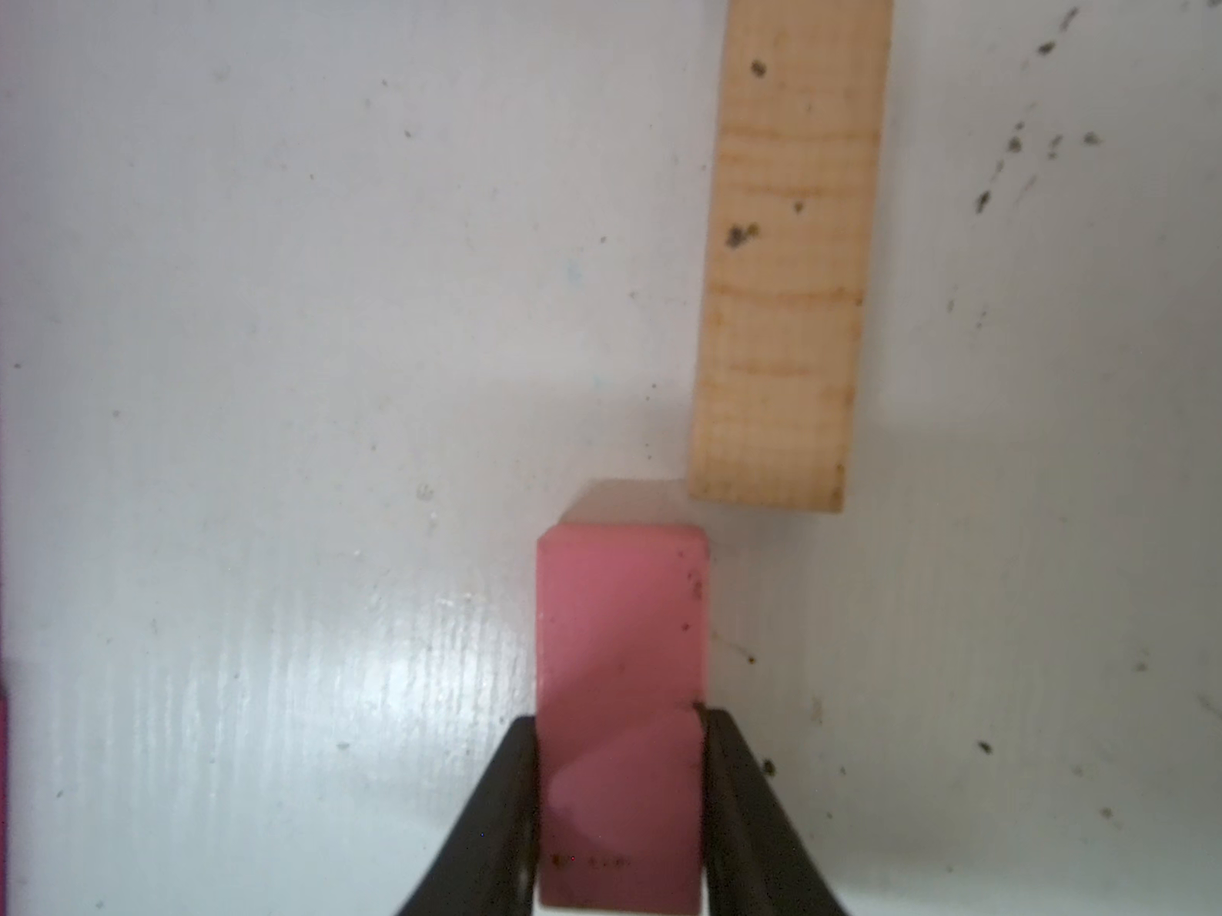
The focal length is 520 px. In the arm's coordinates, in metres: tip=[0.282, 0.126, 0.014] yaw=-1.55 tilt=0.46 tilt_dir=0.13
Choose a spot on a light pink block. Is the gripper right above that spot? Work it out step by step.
Light pink block: pixel (621, 625)
Spot straight below the gripper: (611, 749)
Error right in the image ≈ 0.002 m
Error up in the image ≈ 0.025 m
Image right, in the arm's axes = (cos(yaw), sin(yaw)) = (cos(-1.55), sin(-1.55)) = (0.021, -1.000)
Image up, in the arm's axes = (-sin(yaw), cos(yaw)) = (1.000, 0.021)
Move = error right × image right + error up × image up = 0.002 × (0.021, -1.000) + 0.025 × (1.000, 0.021) = (0.025, -0.001) m
Goal = tip + move = (0.282, 0.126) + (0.025, -0.001) = (0.307, 0.125) m
Distance to move = √(0.025² + (-0.001)²) = 0.025 m
Lined up (within 0.02 m)? 0.025 ≥ 0.02, so no
